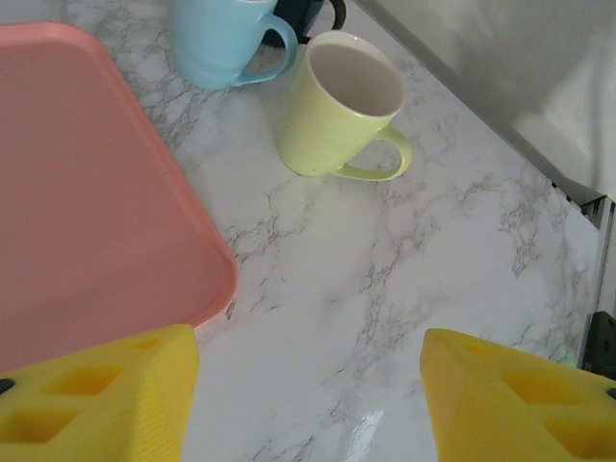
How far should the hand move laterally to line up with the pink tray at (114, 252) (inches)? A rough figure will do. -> It comes to 5in left.
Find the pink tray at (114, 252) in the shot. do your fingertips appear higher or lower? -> In the shot, the fingertips appear lower than the pink tray at (114, 252).
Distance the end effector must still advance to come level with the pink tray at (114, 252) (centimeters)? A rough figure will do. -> The pink tray at (114, 252): 14cm.
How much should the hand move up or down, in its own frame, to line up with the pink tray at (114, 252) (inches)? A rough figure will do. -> You'd move 3in down.
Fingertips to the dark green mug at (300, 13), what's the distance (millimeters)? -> The gap is 373mm.
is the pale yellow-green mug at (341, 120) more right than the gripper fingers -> yes
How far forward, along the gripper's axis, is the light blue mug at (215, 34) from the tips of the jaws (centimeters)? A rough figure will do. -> 25cm or so.
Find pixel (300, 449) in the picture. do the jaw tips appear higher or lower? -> In the picture, the jaw tips appear higher than pixel (300, 449).
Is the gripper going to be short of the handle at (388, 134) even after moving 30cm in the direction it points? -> no
